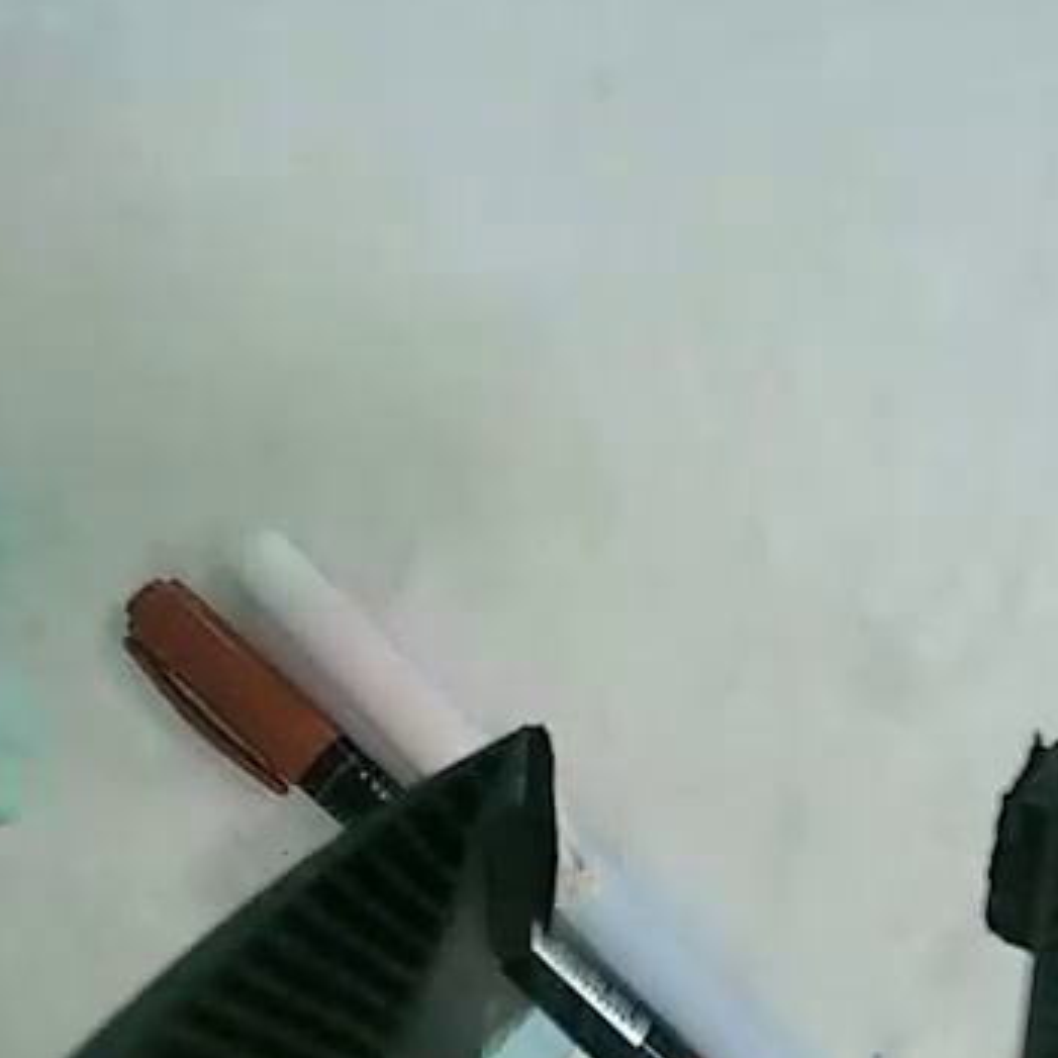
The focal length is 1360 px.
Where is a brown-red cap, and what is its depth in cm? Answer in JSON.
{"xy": [234, 698], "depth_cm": 22.7}
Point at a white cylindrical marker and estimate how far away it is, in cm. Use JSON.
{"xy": [307, 626], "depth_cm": 23.4}
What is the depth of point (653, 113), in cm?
26.7
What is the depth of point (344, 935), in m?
0.10
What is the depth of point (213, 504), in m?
0.24
